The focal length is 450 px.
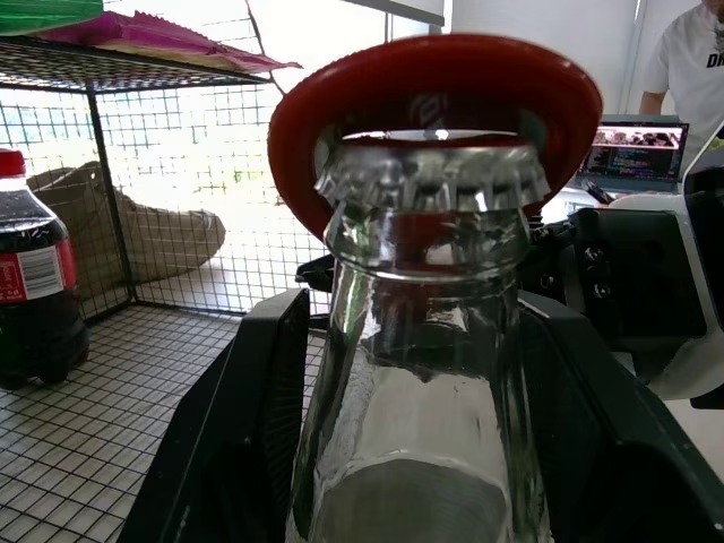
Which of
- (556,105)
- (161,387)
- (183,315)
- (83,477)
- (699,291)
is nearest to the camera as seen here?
(556,105)

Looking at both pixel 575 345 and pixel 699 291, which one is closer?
pixel 575 345

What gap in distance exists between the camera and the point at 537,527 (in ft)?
0.239

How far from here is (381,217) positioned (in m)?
0.067

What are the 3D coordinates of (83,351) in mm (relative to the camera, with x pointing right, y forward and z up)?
(-187, 294, -54)

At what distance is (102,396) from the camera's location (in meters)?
0.280

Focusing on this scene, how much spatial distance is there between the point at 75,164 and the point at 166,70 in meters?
0.176

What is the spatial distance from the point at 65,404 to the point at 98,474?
3.05 inches

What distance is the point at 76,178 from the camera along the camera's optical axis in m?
0.391

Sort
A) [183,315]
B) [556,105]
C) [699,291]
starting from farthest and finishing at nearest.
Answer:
[183,315] → [699,291] → [556,105]

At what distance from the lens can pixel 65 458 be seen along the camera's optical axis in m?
0.228

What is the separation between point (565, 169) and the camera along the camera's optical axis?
0.071 metres

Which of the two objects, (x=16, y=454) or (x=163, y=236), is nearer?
(x=16, y=454)

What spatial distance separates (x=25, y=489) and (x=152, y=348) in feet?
0.460

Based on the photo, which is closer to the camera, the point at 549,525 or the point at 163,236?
the point at 549,525

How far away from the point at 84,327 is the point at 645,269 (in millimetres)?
315

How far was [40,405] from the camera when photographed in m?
0.270

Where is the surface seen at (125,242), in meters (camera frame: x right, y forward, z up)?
(-0.230, 0.426, 0.027)

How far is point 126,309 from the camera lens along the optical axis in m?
0.408

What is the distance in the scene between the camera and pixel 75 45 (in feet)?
0.603

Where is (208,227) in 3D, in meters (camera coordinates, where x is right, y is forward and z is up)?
(-0.176, 0.508, 0.049)

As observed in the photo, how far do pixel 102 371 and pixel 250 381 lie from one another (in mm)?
298

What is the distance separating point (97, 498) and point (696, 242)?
262 mm
